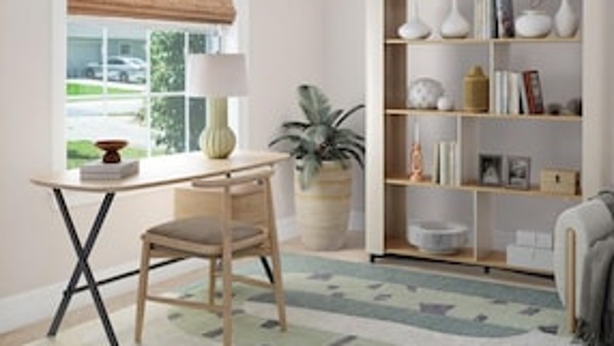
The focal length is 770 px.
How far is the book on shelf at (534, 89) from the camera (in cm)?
447.7
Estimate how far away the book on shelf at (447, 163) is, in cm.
469.1
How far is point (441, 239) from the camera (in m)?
4.69
